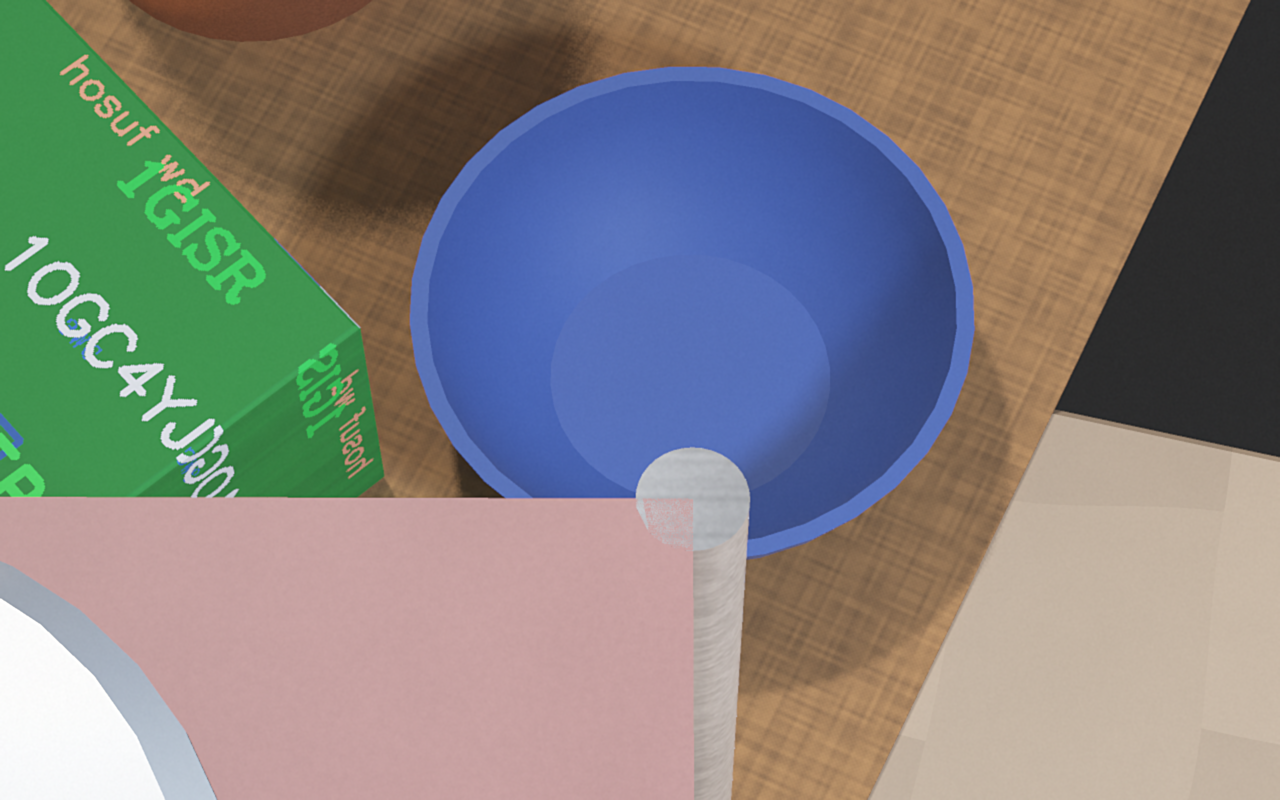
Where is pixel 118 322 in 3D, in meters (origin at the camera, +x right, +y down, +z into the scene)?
(-0.085, -0.013, 0.536)

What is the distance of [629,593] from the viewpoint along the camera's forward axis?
31.8cm

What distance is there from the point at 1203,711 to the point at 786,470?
83 millimetres

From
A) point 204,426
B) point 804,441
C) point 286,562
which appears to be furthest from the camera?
point 804,441

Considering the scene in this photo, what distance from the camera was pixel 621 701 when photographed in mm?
313

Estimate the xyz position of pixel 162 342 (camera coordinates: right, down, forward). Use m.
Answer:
(-0.077, -0.009, 0.534)

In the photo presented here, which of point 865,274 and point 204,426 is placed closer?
point 204,426

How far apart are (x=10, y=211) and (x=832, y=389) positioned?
5.83 inches

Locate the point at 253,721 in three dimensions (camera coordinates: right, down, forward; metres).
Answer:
(-0.037, 0.030, 0.312)

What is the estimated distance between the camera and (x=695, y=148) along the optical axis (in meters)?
0.596

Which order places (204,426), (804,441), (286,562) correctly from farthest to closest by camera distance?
1. (804,441)
2. (204,426)
3. (286,562)

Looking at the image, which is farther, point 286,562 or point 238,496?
point 238,496

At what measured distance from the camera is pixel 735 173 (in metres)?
0.598

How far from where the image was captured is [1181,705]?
0.567 metres

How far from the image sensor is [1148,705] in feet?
1.860

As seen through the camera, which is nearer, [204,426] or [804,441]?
[204,426]

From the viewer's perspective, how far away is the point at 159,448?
0.525 metres

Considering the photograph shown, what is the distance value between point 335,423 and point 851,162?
0.345 feet

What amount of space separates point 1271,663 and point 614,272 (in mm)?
136

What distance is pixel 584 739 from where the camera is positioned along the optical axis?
0.311 meters

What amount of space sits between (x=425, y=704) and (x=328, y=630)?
1.2cm

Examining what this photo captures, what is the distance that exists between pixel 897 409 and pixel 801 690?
52mm

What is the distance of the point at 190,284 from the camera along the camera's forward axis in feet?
1.768
